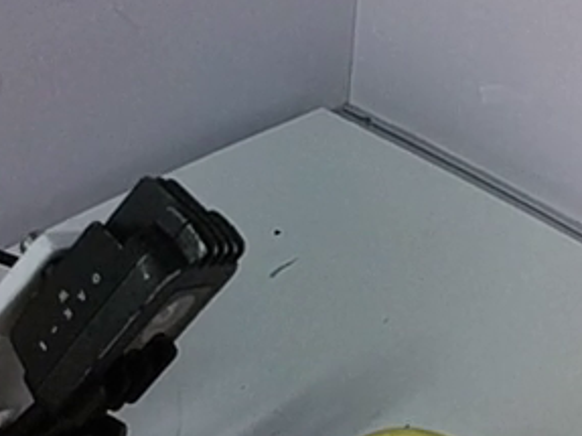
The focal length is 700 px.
Depth estimate for point (441, 218), please. (Unit: mm) Digits only. -> 526
Depth estimate for point (329, 193), please. (Unit: mm) Digits only. -> 549
Depth estimate for point (374, 226), please. (Unit: mm) Digits only. -> 515
Depth estimate for point (349, 364), please. (Unit: mm) Digits only. -> 404
Depth estimate for point (319, 248), please. (Unit: mm) Digits only. -> 494
